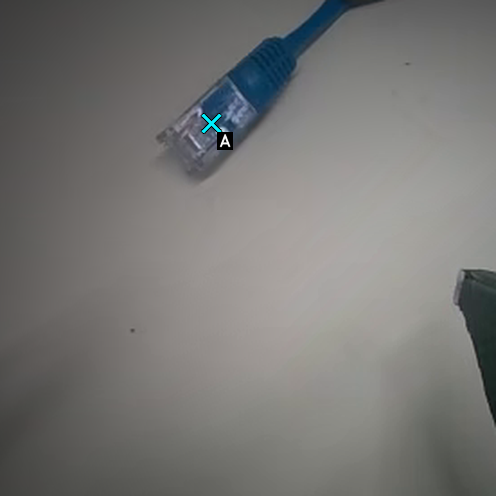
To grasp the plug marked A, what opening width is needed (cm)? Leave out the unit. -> 1.2
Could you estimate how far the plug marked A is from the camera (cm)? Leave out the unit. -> 15.6
